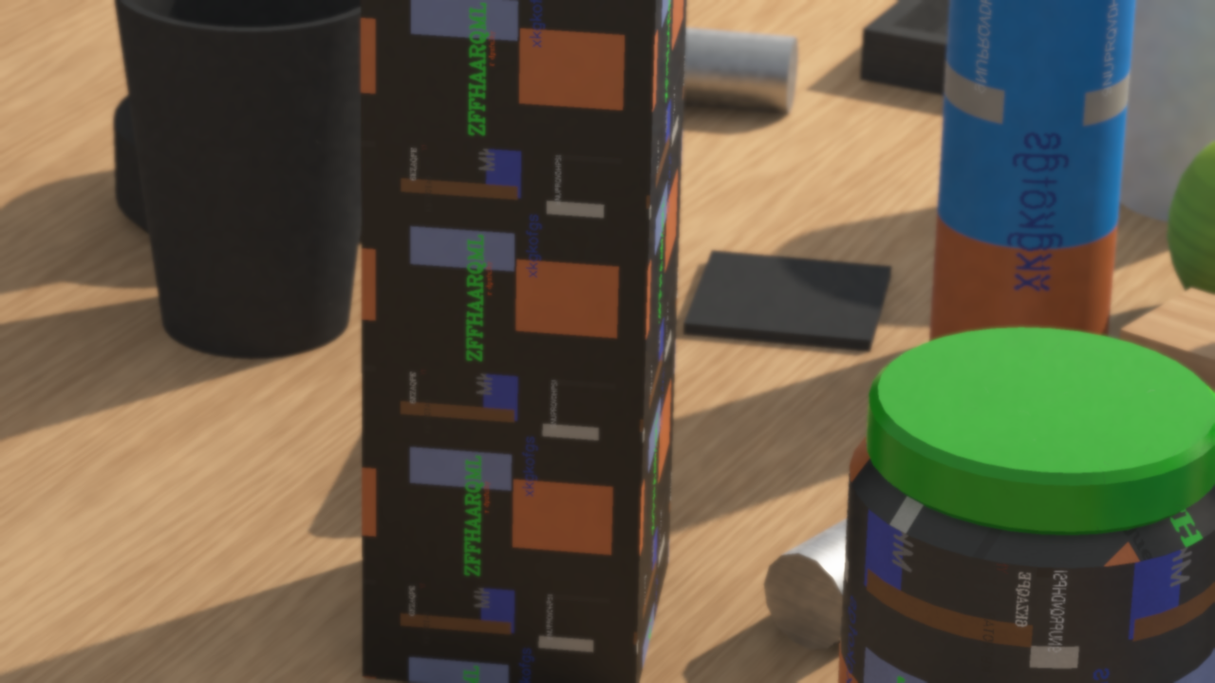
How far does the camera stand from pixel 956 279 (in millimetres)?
1201

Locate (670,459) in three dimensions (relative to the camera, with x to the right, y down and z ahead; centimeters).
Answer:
(1.7, 3.1, 109.0)

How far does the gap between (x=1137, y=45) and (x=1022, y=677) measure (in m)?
0.462

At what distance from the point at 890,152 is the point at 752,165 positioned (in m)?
0.049

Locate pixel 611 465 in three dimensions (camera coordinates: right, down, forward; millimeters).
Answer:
(1, 31, 1012)

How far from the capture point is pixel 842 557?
1.059 meters

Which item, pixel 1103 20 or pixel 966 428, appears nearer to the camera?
pixel 966 428

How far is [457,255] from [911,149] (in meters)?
0.417

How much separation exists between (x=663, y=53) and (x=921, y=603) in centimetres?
17.0

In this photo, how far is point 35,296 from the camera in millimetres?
1258

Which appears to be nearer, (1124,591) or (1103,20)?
(1124,591)

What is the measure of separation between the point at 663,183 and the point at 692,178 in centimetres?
34.4

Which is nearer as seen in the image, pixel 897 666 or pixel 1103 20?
pixel 897 666

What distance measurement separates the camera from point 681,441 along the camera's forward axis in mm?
1176

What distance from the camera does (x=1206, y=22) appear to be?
129.2cm

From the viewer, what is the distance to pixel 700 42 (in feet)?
4.603

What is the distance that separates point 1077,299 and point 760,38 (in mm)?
242

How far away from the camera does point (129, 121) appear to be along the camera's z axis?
4.260 feet

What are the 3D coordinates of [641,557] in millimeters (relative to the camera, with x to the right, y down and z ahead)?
(8, 54, 1026)

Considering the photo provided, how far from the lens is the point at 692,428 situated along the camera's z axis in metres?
1.185

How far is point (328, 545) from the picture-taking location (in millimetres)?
1113
